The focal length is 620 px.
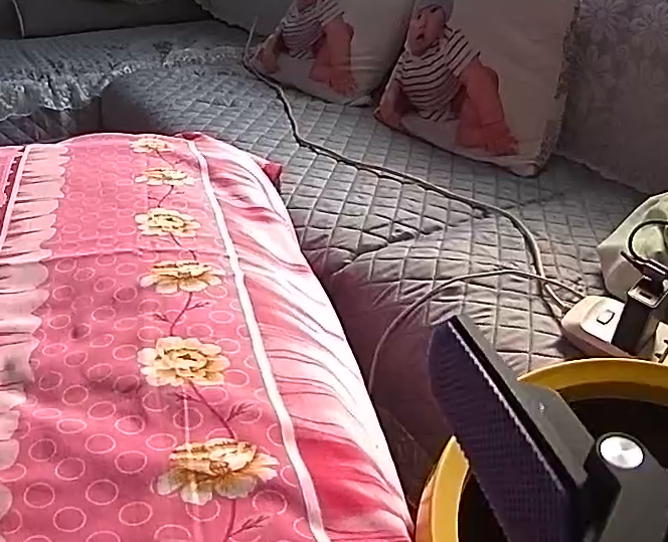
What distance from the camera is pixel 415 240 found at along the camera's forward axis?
764 millimetres

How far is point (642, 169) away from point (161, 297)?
0.881 metres

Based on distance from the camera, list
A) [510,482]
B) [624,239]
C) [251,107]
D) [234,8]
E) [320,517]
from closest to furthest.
1. [510,482]
2. [320,517]
3. [624,239]
4. [251,107]
5. [234,8]

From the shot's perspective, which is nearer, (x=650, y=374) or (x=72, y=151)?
(x=650, y=374)

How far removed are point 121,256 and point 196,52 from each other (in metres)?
1.304

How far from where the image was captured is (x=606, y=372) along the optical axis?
395mm

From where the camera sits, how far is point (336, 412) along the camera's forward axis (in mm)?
341

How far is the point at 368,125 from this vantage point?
3.804ft

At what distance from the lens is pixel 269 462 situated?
287mm

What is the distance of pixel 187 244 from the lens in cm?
45.3

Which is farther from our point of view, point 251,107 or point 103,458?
point 251,107

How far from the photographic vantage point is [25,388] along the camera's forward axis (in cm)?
32.0

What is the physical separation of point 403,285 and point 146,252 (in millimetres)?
328

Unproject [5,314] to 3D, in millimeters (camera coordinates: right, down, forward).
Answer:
(-213, 36, 369)

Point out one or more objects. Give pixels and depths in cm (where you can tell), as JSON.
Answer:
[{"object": "grey quilted corner sofa", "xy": [436, 216], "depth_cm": 83.2}, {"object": "yellow-rimmed bin", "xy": [466, 518]}]

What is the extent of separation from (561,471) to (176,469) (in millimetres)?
229

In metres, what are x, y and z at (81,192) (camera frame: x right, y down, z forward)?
(-0.221, -0.066, 0.509)

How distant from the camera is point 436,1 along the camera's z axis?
3.652 feet
